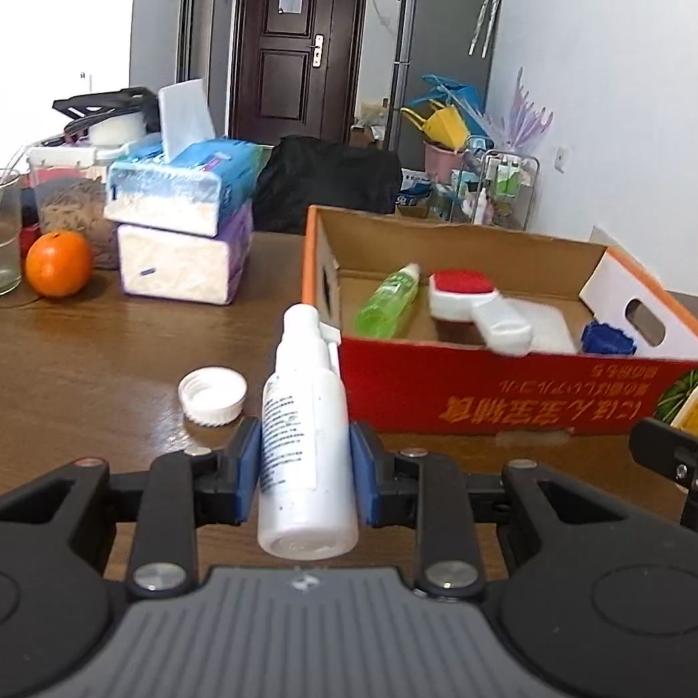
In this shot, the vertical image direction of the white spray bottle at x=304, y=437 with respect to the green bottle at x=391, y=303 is down.
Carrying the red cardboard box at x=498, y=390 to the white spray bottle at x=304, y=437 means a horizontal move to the left in the frame.
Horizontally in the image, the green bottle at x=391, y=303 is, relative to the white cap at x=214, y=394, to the right.
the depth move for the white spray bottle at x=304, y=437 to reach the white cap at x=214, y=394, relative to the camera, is farther
